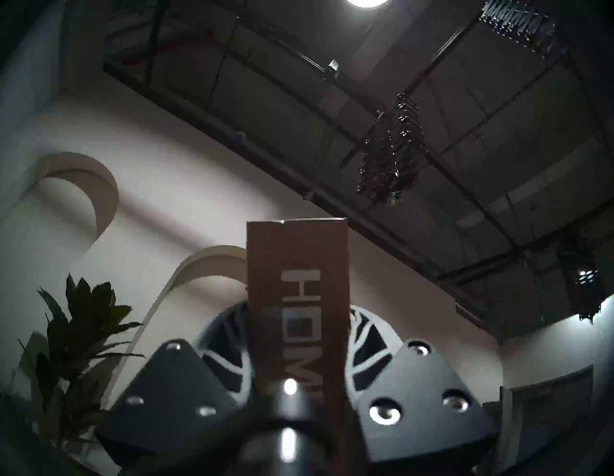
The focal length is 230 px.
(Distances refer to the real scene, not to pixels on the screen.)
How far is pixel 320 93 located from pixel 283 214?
221.5 cm

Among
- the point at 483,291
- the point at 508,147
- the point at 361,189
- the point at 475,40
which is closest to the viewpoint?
the point at 361,189

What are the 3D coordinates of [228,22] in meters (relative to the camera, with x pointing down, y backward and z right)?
(-2.871, -2.656, -0.968)

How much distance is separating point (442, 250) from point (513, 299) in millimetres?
2191

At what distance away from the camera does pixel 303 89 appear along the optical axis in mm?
3173

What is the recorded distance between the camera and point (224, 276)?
170.5 cm

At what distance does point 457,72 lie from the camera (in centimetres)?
271.3

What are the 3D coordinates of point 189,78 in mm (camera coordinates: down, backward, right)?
(-2498, -3338, -1758)

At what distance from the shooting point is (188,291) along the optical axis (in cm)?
153.0

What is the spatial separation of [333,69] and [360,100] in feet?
0.864

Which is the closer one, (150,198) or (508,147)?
(150,198)

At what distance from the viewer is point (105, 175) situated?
145.2 cm

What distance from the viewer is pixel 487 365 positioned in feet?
9.432

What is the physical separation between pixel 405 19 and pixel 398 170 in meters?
2.938

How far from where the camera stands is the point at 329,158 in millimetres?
3869

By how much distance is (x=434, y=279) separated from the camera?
2.663 meters

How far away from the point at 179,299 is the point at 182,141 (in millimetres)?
1260

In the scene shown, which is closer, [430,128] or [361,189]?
[361,189]

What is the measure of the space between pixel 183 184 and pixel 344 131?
8.564 feet

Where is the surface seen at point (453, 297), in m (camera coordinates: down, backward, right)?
(0.823, -2.917, 2.052)

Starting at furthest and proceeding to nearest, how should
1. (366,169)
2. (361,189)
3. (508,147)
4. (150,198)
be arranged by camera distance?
1. (508,147)
2. (150,198)
3. (366,169)
4. (361,189)

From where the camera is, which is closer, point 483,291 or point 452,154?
point 452,154

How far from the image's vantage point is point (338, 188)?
4.241 m
